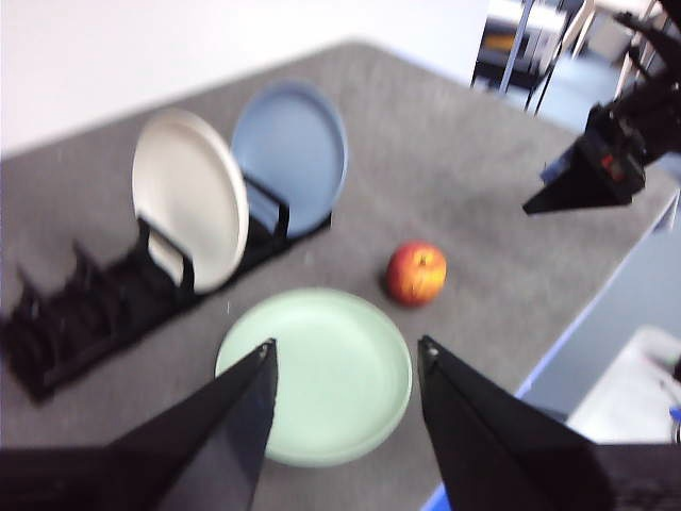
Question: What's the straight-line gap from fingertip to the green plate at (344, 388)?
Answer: 38.8 centimeters.

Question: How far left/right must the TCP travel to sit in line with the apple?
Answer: Right: 8.0 centimeters.

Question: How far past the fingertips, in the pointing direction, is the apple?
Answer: 40.0 centimeters.

